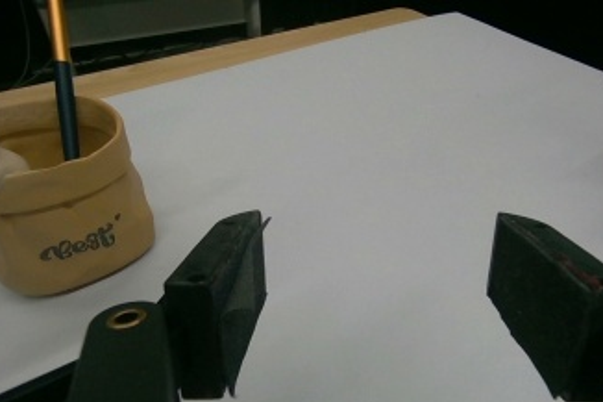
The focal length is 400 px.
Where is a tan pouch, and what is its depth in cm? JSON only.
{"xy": [61, 226], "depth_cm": 18.6}
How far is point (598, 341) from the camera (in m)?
0.068
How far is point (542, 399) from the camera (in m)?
0.194
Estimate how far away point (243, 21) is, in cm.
166.1
